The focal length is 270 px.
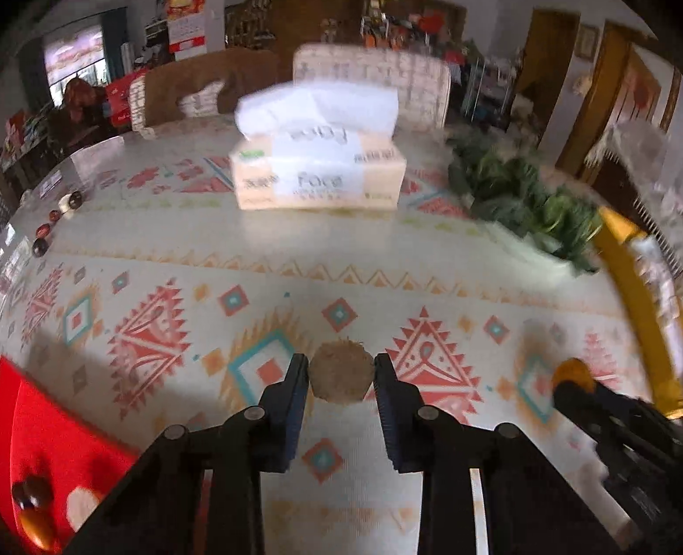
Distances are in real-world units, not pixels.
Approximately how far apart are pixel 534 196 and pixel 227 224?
274 mm

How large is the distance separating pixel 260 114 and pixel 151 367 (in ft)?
0.643

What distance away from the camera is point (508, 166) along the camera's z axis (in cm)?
21.6

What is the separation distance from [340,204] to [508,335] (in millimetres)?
166

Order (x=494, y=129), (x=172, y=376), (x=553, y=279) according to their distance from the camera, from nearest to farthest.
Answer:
1. (x=172, y=376)
2. (x=553, y=279)
3. (x=494, y=129)

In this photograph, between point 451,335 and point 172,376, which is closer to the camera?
point 172,376

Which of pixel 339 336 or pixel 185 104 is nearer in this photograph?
pixel 339 336

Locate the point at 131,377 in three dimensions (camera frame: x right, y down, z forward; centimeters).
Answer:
(-13.2, 6.1, 12.3)

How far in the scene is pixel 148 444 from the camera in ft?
0.331

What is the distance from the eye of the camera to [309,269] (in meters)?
0.185

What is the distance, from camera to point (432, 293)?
0.180 meters

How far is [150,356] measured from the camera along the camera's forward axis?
0.134 m

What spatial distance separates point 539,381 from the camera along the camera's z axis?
14.0 centimetres

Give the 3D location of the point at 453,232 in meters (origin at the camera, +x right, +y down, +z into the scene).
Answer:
(0.099, -0.041, 0.223)

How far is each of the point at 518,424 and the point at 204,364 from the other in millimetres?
196

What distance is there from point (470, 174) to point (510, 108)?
3529mm

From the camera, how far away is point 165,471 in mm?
47

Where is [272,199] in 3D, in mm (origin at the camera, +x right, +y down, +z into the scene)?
(-55, -63, 205)

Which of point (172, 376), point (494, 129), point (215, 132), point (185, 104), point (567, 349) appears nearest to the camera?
point (172, 376)

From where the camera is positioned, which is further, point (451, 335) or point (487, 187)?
point (487, 187)

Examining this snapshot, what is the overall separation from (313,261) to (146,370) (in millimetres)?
136

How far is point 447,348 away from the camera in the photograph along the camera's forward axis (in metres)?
0.155

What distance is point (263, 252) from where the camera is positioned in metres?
0.192
